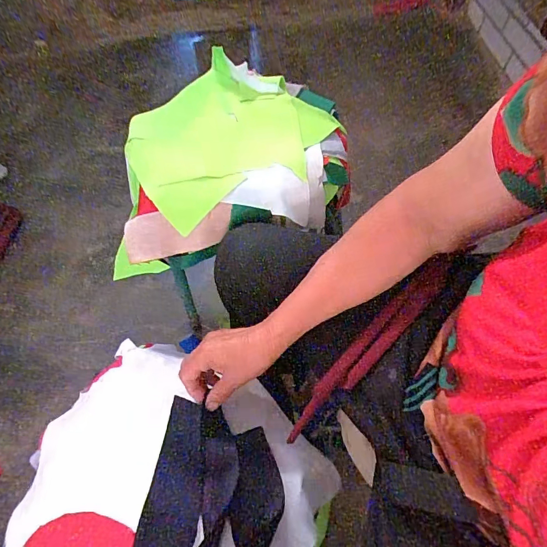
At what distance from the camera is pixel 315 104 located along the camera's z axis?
2.220 feet

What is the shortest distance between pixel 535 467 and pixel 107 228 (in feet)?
3.880

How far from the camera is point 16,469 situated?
823 millimetres

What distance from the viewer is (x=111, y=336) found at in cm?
98.7

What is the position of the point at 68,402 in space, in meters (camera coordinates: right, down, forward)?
(-0.475, 0.298, 0.907)

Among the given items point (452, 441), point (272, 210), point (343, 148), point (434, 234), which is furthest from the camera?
point (343, 148)

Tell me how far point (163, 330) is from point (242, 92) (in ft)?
1.946

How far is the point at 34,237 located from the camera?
1.212 meters

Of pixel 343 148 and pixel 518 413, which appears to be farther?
pixel 343 148

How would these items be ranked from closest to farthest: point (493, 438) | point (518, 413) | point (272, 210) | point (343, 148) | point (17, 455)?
1. point (518, 413)
2. point (493, 438)
3. point (272, 210)
4. point (343, 148)
5. point (17, 455)

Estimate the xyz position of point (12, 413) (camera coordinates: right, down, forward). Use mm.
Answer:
(-592, 317, 889)

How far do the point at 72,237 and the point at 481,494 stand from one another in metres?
1.201

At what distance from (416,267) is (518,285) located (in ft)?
0.537

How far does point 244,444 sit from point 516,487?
0.952 ft

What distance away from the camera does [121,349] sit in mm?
585

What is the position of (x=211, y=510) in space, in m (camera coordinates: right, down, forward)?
(-0.066, 0.255, 0.421)

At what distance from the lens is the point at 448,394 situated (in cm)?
33.8

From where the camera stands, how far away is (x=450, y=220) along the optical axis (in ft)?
1.271

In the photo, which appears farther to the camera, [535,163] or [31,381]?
[31,381]

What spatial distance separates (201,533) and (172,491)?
5.0cm

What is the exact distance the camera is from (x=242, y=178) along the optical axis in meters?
0.531

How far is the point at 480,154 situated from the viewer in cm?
33.5

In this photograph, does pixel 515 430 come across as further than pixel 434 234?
No
